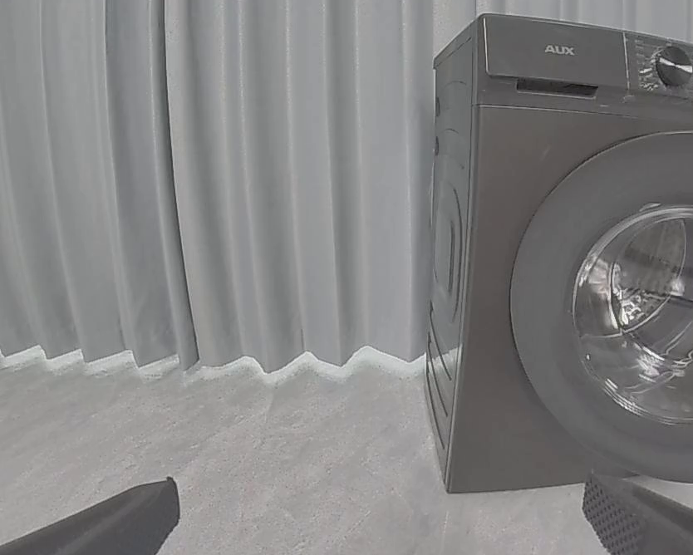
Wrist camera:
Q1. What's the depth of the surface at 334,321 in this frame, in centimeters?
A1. Close to 121.6 cm.

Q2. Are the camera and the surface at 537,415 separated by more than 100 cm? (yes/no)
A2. No.

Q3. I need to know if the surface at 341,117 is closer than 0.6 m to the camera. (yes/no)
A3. No.

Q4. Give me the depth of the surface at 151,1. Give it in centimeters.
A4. I'd say 87.9 cm.

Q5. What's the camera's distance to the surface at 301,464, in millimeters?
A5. The camera is 900 mm from the surface at 301,464.

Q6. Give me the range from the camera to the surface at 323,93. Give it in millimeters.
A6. 998 mm, roughly.

